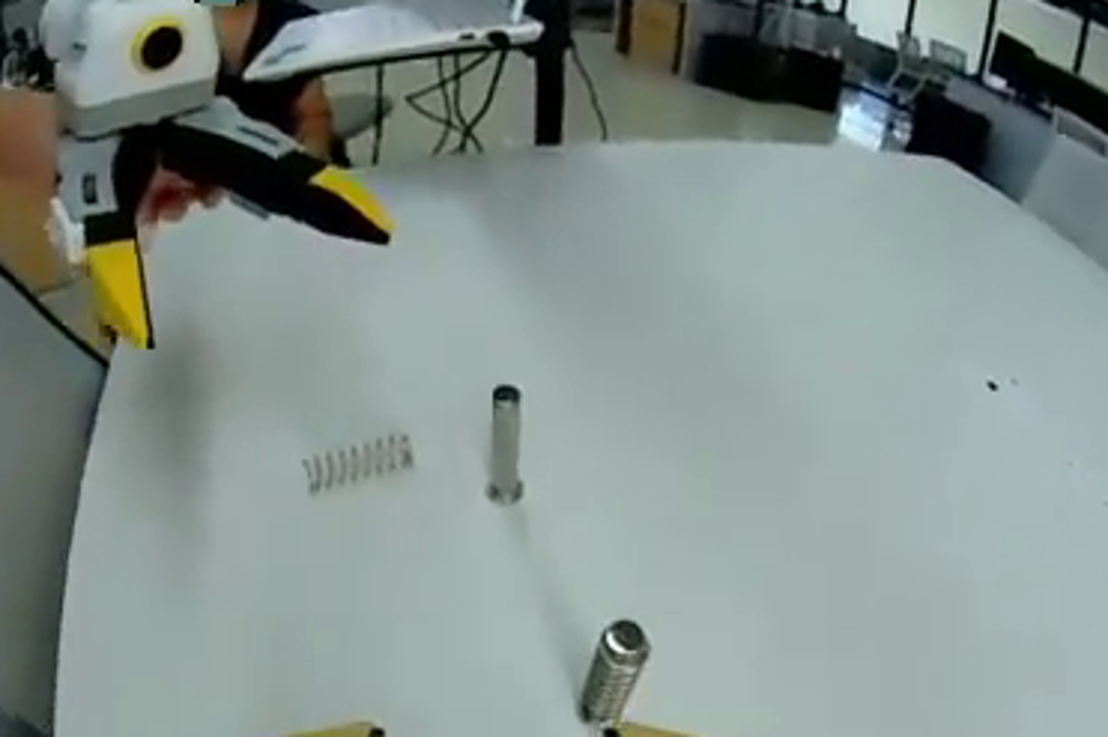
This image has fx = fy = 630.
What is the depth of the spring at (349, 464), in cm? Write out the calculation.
Real size: about 5.1 cm
Opposite edges: (308, 476), (409, 449)
Size in the image = sqrt((409 - 308)^2 + (476 - 449)^2) = 105 px
Distance = focal length * real size / size in the image = 630 * 5.1 / 105 = 30.6 cm
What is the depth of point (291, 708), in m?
0.216
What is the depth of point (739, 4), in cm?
374.7
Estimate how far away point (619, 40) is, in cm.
453.0
